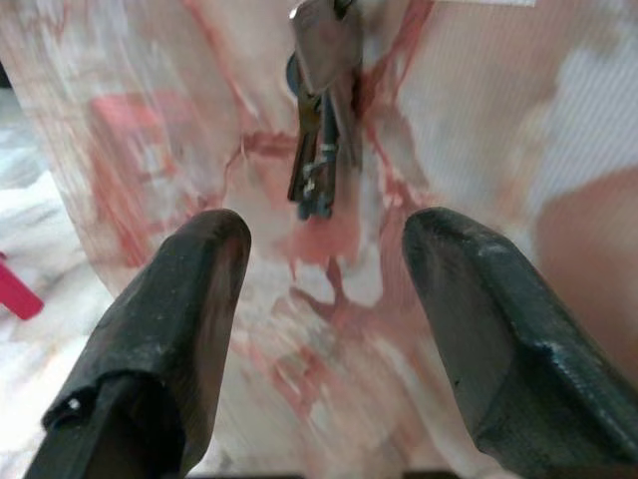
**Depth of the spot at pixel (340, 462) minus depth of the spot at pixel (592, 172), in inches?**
The difference in camera distance, the spot at pixel (340, 462) minus the spot at pixel (592, 172), is 5.8 inches.

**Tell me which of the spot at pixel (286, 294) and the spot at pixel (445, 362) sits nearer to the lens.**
Of the spot at pixel (286, 294) and the spot at pixel (445, 362), the camera is closer to the spot at pixel (445, 362).

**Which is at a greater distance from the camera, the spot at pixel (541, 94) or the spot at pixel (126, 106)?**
Between the spot at pixel (541, 94) and the spot at pixel (126, 106), the greater distance from the camera belongs to the spot at pixel (126, 106).

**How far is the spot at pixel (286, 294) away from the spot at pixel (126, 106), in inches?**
The Euclidean distance from the spot at pixel (286, 294) to the spot at pixel (126, 106) measures 7.2 inches.

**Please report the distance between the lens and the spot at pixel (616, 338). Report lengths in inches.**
The camera's distance to the spot at pixel (616, 338) comes out to 3.1 inches.

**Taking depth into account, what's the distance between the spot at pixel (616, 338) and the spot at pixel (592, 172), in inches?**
Measured in 3D, the distance from the spot at pixel (616, 338) to the spot at pixel (592, 172) is 1.3 inches.

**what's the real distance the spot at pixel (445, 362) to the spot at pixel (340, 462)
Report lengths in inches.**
Measured in 3D, the distance from the spot at pixel (445, 362) to the spot at pixel (340, 462) is 6.8 inches.

